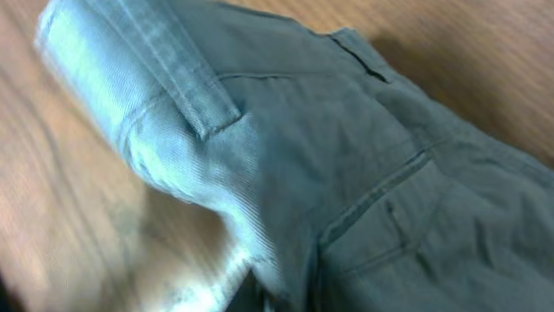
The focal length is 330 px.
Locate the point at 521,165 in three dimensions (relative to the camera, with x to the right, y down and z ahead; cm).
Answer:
(17.3, 0.6, 22.5)

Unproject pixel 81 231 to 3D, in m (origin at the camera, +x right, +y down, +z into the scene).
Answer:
(-0.205, 0.079, 0.351)

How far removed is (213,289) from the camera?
292mm

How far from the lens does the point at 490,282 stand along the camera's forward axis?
21.5cm

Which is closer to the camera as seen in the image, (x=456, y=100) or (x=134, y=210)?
(x=456, y=100)

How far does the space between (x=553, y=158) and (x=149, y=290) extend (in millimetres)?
350

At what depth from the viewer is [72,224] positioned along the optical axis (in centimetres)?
35.6

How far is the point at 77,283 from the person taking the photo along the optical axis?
344 mm

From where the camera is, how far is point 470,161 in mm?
237

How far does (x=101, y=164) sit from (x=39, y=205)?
0.317 ft

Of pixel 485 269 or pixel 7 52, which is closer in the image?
pixel 485 269

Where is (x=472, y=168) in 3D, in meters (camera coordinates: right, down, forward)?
(0.143, 0.009, 0.235)

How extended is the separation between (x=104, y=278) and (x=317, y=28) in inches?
12.54

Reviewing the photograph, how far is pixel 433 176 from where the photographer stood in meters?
0.238

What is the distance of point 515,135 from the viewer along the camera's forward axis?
0.751 feet

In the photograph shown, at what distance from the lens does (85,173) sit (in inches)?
14.16

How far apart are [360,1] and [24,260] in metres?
0.442

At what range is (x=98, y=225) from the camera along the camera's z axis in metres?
0.345

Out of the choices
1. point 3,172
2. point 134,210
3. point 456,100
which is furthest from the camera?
point 3,172

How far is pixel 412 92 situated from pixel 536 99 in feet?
0.277

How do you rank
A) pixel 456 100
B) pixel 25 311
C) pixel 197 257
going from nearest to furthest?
pixel 456 100 → pixel 197 257 → pixel 25 311

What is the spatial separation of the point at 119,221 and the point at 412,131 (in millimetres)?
290

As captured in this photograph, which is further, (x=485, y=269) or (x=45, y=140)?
(x=45, y=140)
